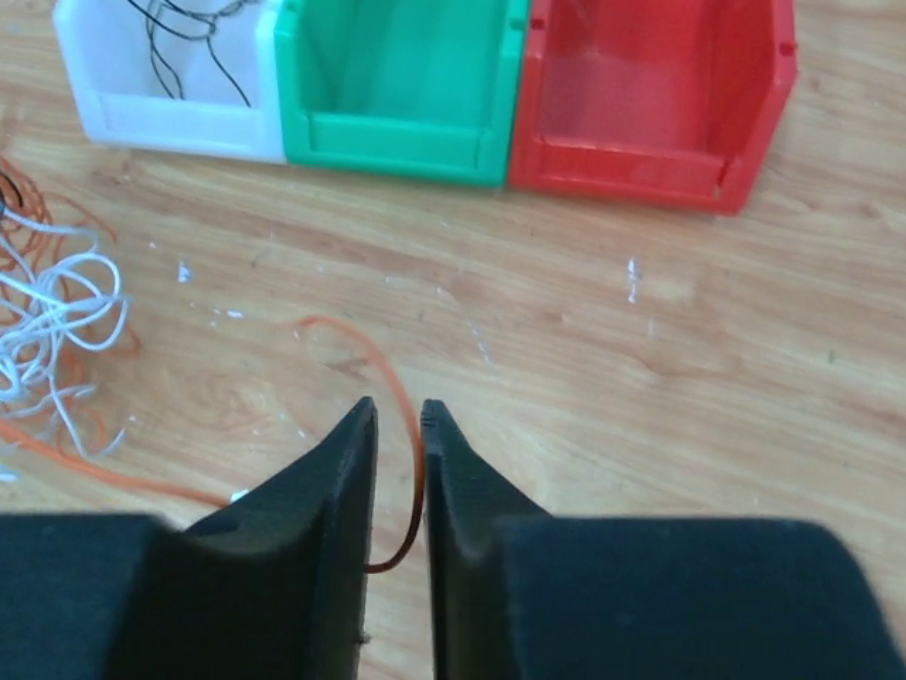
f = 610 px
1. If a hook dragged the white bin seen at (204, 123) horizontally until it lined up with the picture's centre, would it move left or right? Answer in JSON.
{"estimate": "right"}
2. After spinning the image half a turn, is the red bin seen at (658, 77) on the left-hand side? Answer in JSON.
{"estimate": "yes"}
